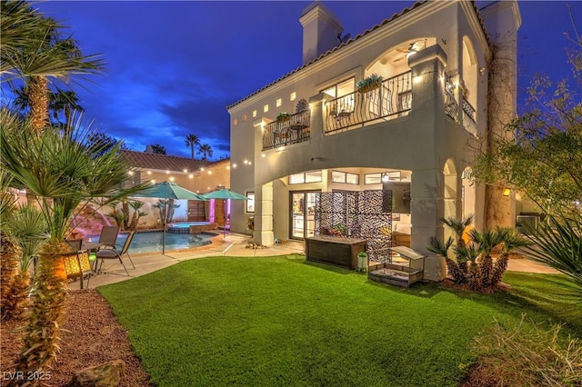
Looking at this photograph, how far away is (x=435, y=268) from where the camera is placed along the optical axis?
6.76 metres

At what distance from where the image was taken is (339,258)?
8398mm

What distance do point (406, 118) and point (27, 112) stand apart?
35.6 ft

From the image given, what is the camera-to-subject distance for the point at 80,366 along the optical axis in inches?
127

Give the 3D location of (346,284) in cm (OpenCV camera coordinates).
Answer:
(145, 238, 660)

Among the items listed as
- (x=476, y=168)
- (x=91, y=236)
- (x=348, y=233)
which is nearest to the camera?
(x=476, y=168)

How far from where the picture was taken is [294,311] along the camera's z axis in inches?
196

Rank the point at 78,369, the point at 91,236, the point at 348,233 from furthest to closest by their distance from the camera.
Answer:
the point at 91,236 > the point at 348,233 > the point at 78,369

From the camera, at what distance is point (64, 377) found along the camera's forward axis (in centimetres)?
300

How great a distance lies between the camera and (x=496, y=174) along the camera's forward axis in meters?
6.87

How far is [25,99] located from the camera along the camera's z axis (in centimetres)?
680

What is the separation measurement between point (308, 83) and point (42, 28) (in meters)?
10.8

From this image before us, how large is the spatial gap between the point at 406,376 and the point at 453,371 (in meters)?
0.64

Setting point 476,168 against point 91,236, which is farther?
point 91,236

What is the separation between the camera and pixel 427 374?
3.16m

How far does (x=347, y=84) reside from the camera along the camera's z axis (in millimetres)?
11281

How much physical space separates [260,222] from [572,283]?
11.1 metres

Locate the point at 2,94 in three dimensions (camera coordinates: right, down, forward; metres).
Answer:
(-4.00, -1.38, 3.52)

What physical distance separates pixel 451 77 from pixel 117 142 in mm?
9090

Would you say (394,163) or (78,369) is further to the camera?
(394,163)

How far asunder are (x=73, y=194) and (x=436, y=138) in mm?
7381

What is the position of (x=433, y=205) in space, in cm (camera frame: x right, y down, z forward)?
(373, 32, 666)

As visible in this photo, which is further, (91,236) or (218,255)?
(91,236)
